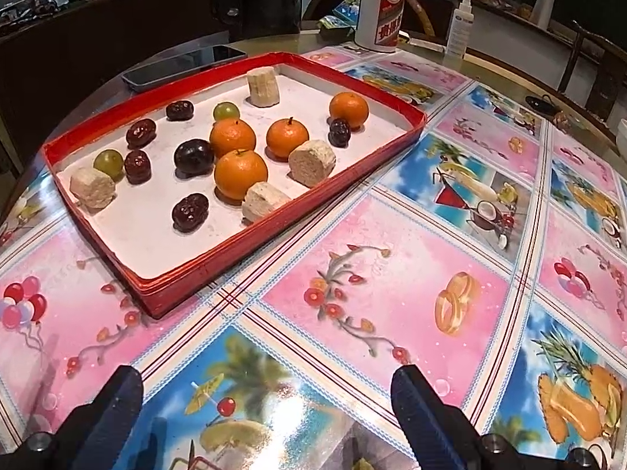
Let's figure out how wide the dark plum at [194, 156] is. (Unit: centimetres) Just about 2.9 centimetres.
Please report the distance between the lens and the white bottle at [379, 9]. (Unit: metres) Around 0.434 metres.
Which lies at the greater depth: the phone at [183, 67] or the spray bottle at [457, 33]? The farther one is the spray bottle.
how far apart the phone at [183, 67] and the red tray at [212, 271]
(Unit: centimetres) Around 34.9 centimetres, point to point.
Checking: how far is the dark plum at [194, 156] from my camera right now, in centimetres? 24.3 centimetres or so.
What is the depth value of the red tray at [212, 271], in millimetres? Around 193 millimetres.
